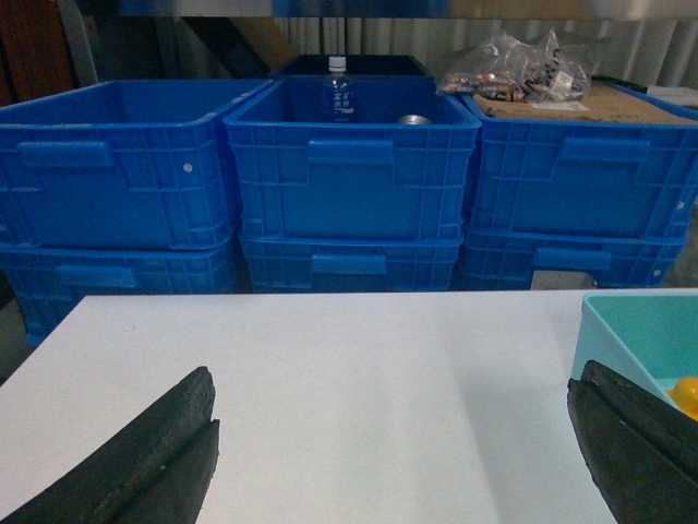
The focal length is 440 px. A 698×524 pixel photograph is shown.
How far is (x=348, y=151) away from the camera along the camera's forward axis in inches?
20.86

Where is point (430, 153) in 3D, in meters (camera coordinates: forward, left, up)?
(0.544, -0.087, 0.148)

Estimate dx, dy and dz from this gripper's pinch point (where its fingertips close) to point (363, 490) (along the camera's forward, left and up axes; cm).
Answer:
(24.7, 0.5, -14.8)

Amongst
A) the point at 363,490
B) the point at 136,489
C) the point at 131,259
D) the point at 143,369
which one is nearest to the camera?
the point at 136,489

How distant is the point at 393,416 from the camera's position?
41.3 centimetres

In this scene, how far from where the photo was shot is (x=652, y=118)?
0.642m

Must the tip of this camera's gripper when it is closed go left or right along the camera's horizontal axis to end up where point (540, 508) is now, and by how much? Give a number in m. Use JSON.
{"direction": "right", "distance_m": 0.129}

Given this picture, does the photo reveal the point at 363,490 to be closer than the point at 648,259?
Yes

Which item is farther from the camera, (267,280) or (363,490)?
(267,280)

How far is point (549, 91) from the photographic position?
0.744m

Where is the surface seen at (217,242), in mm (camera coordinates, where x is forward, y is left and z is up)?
(575, 184, 40)

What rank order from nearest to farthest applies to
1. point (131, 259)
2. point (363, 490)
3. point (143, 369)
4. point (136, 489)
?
point (136, 489), point (363, 490), point (143, 369), point (131, 259)

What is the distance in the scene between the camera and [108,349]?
0.494 meters

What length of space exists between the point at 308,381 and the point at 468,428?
16.3 cm

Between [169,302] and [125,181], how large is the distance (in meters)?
0.158

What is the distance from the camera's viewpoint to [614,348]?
0.349 metres

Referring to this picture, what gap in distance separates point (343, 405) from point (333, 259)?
23.6cm

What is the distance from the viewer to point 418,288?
64.8 cm

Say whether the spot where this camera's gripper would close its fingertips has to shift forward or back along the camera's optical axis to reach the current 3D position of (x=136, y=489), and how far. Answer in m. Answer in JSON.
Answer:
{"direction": "back", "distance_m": 0.029}

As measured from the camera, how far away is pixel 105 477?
0.221 ft

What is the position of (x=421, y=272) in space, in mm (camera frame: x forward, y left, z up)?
(634, -89, 2)

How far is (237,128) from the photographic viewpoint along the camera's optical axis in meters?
0.533

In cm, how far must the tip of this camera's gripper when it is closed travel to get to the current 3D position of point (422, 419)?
33.2

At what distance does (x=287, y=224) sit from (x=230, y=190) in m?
0.087

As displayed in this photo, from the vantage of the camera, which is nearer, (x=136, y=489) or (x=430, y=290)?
(x=136, y=489)

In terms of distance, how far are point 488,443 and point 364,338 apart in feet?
0.592

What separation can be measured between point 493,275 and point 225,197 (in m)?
0.406
